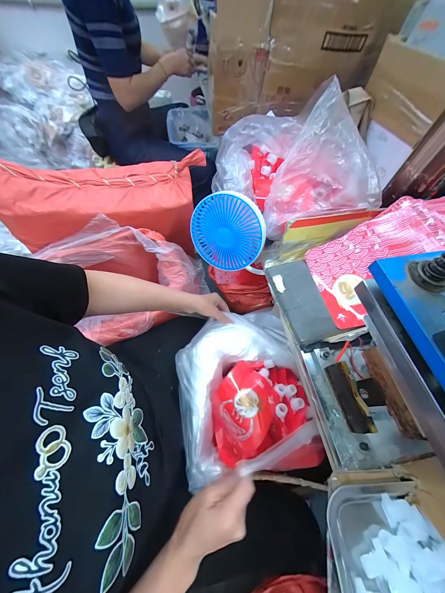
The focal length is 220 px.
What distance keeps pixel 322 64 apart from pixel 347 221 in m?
0.529

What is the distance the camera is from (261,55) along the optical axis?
2.047ft

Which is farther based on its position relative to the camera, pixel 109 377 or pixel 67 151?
pixel 67 151

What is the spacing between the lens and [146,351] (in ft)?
1.763

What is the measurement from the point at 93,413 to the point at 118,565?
0.120 meters

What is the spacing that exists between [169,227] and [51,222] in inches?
11.13

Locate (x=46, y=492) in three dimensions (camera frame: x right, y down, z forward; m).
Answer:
(-0.133, 0.148, 0.163)

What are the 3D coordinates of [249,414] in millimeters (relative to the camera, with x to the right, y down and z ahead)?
(50, 219, 402)

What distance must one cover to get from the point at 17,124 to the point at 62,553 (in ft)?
5.824

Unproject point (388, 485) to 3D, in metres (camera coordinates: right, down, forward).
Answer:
(0.227, 0.258, 0.296)

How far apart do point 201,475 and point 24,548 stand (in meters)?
0.292

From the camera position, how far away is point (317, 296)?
1.408 ft

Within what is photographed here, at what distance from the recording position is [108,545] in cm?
17.6

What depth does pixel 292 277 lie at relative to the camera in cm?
44.9

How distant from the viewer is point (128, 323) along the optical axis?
1.800 ft

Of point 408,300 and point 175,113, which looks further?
point 175,113

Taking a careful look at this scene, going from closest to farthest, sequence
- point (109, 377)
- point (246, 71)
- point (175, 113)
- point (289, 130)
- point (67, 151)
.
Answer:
point (109, 377) → point (289, 130) → point (246, 71) → point (175, 113) → point (67, 151)

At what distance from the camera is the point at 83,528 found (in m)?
0.170

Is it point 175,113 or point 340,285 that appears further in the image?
point 175,113

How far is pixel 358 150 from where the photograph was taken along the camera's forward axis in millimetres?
405

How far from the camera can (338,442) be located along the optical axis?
0.343m

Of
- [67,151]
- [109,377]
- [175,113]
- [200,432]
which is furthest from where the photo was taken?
[67,151]

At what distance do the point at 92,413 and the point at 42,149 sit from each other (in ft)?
5.708
